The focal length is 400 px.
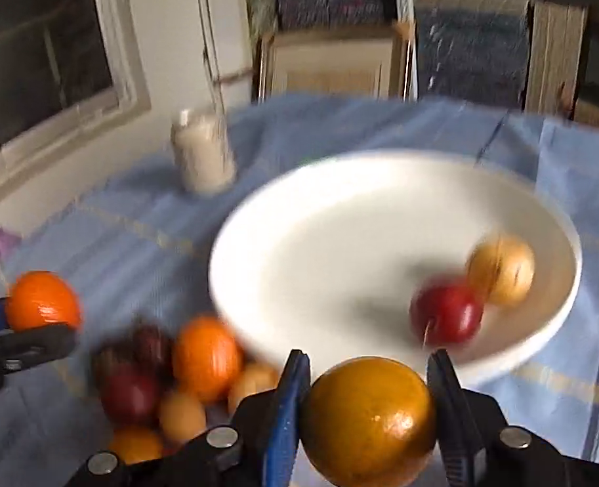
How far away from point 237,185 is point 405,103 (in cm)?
34.7

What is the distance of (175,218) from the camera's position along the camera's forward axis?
42.2cm

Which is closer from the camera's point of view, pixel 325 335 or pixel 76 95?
pixel 325 335

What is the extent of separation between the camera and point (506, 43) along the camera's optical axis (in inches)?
41.36

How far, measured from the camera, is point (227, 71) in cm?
155.6

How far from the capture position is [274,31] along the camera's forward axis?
1610 mm

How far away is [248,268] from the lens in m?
0.29

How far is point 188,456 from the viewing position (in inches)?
2.83

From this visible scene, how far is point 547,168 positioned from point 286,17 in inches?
60.61

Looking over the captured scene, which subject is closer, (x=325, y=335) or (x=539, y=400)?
(x=539, y=400)

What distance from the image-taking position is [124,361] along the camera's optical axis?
23.7 centimetres

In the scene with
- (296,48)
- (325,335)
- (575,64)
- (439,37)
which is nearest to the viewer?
(325,335)

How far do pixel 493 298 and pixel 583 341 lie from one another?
0.07 metres

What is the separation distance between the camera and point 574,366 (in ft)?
0.62

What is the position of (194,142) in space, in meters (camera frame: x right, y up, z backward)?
(-0.115, 0.108, -0.415)

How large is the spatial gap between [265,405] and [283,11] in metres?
1.80

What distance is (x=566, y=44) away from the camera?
0.93 m

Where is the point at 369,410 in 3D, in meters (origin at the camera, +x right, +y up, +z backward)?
(0.016, -0.040, -0.089)

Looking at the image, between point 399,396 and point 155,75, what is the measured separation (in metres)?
1.52

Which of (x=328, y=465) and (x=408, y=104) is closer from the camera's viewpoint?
(x=328, y=465)

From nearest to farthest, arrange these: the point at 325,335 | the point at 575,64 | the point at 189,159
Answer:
the point at 325,335 < the point at 189,159 < the point at 575,64

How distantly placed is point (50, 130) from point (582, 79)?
178.7 centimetres

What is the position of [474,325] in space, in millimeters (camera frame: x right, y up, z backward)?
(92, -43, -196)
